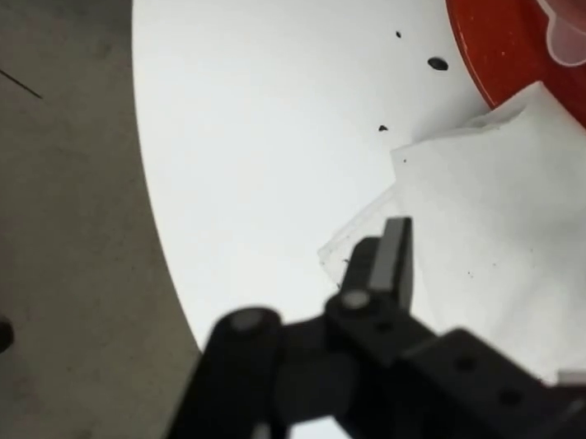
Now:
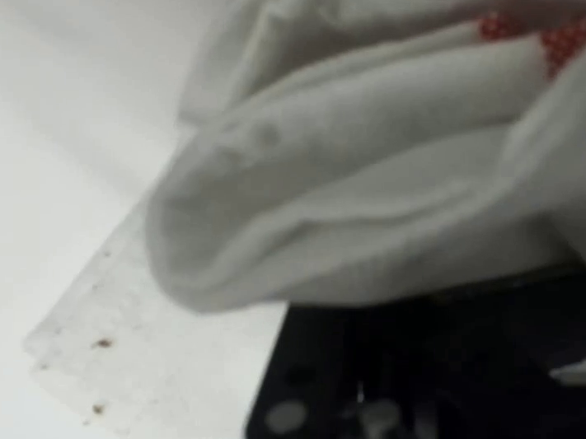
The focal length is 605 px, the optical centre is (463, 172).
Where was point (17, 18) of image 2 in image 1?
[442, 86]
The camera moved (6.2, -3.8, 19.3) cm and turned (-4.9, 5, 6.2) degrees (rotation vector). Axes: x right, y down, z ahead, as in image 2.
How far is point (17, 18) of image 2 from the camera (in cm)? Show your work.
Same point in image 1: (442, 86)
Lens distortion: small
Corrected for the turn = (442, 86) rotated by (4.9, -5, -6.2) degrees = (376, 37)
Parallax in x = 376 - 17 = 359 px
Pixels from centre = 376 - 463 = -87 px
Depth = (focal length * move right - pixels from centre * move ahead) / parallax = (605 * 6.2 - (-87) * 19.3) / 359 = (3751 - (-1679.1)) / 359 = 5430.1 / 359 = 15.1 cm
